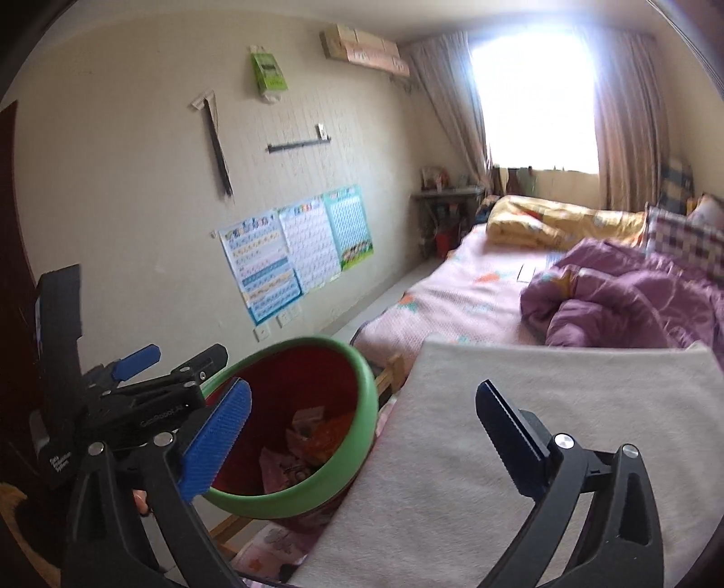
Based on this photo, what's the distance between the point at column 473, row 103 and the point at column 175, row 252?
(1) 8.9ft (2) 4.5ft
1

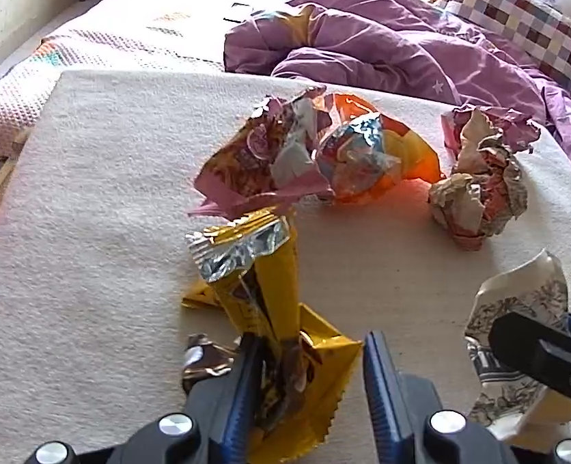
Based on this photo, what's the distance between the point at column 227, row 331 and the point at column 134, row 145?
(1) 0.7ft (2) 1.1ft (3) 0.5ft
3

